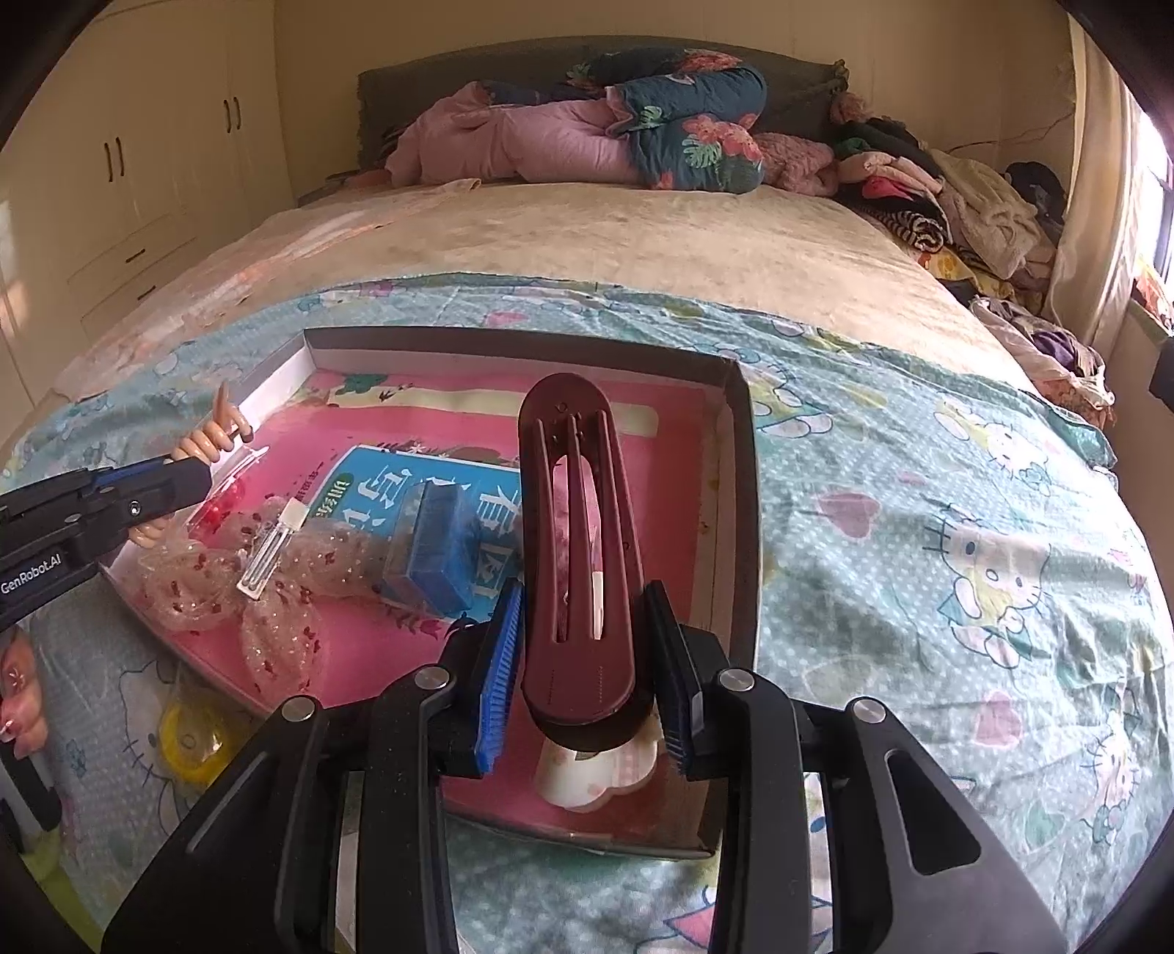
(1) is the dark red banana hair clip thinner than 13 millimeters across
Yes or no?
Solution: no
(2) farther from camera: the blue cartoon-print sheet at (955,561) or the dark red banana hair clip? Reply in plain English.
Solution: The blue cartoon-print sheet is more distant.
